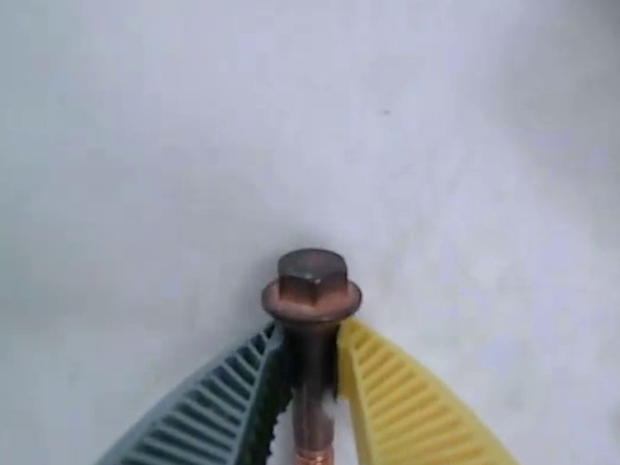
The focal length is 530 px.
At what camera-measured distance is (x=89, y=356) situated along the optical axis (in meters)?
0.125

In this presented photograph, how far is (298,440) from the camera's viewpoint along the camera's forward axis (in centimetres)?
11.9

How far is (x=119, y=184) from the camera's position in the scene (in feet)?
0.374

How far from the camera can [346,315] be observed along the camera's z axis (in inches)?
4.20

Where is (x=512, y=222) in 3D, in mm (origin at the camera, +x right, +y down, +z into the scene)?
(43, -2, 112)

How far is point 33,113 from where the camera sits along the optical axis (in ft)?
0.364

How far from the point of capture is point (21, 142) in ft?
0.370

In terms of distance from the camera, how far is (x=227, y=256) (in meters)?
0.117

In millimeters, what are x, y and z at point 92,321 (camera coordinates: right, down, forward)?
(-49, 20, 123)

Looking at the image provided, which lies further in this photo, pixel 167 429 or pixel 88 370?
pixel 88 370

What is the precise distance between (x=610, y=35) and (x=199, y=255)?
0.095 meters

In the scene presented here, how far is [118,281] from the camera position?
0.393ft

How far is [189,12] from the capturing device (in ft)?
0.343

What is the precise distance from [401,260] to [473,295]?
1.8cm

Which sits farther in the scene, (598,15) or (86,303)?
(86,303)

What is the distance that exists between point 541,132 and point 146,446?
9.4cm

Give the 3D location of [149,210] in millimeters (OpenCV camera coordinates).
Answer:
(-34, -5, 115)

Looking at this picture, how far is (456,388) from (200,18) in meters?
0.098

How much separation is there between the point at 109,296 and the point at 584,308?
0.106 metres

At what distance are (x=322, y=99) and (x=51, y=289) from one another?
0.073 m
